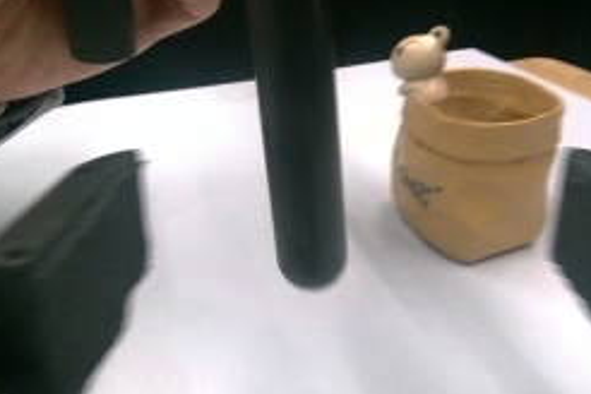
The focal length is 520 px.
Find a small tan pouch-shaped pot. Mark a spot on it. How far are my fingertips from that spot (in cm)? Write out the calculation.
Where the fingertips would meet: at (343, 174), depth ≈ 11.2 cm
Small tan pouch-shaped pot: at (476, 140), depth ≈ 22.8 cm
Ahead = object depth - fingertip depth = 22.8 - 11.2 = 11.6 cm
Right of the fingertips ≈ 6.8 cm
Down from the fingertips ≈ -0.8 cm
Distance = sqrt(ahead^2 + right^2 + down^2) = sqrt(11.6^2 + 6.8^2 + (-0.8)^2) = 13.5 cm
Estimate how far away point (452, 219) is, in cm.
25.1
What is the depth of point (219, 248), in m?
0.280
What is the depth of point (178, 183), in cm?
34.6
